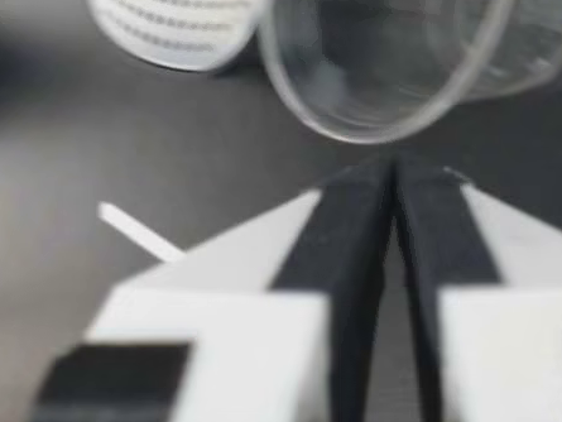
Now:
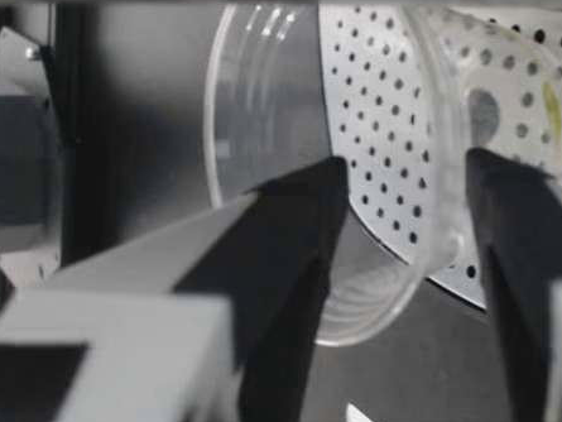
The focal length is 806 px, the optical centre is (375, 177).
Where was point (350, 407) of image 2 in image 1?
[105, 199]
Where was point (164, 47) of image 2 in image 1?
out of view
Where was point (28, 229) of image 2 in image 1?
out of view
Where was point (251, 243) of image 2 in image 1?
on the gripper
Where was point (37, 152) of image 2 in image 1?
out of view
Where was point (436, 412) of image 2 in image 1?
[158, 182]
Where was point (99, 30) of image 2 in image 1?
out of view
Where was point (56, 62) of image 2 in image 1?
out of view
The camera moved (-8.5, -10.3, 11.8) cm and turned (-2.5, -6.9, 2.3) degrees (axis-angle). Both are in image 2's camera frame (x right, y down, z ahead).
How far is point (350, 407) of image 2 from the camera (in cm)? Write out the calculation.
Same point in image 1: (105, 199)
Lens distortion: small
With the camera's turn undone = (105, 199) rotated by (2.5, 6.9, -2.3) degrees = (210, 172)
Parallax in y = 172 - 407 = -235 px
Pixels from centre = 172 - 177 = -5 px
Depth = (focal length * move down - pixels from centre * move ahead) / parallax = (806 * (-10.3) - (-5) * 11.8) / (-235) = (-8301.8 - (-59)) / (-235) = -8242.8 / (-235) = 35.1 cm
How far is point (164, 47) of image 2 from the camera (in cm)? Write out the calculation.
Same point in image 1: out of view, so can't triangulate
Estimated depth ≈ 47.4 cm
